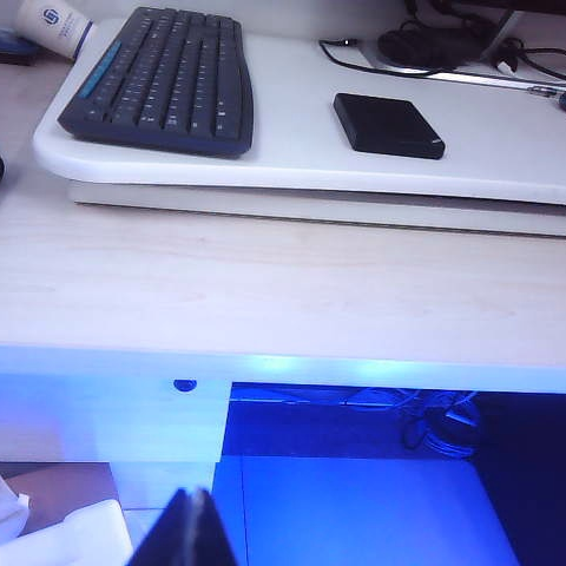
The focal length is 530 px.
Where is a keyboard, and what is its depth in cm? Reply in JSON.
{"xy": [168, 87], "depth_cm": 48.3}
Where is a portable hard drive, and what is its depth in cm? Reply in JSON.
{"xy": [388, 126], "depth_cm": 48.6}
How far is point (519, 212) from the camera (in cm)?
45.4
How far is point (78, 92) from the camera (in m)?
0.446
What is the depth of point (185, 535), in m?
0.080
